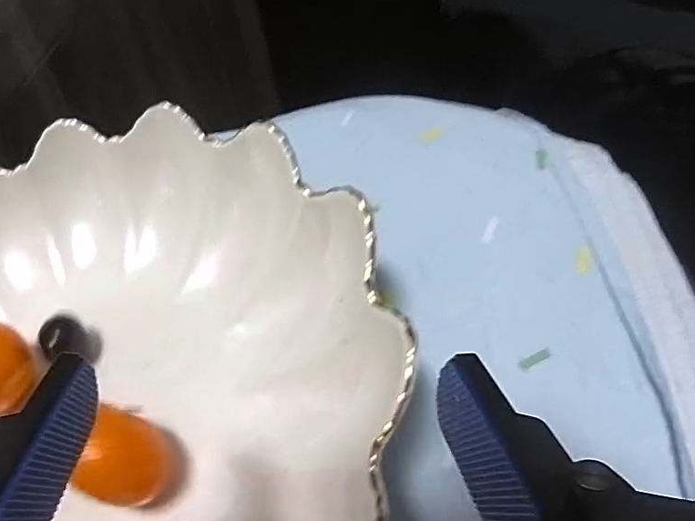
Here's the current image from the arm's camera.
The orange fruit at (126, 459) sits 17.6 cm from the camera.
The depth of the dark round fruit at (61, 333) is 25.4 cm.
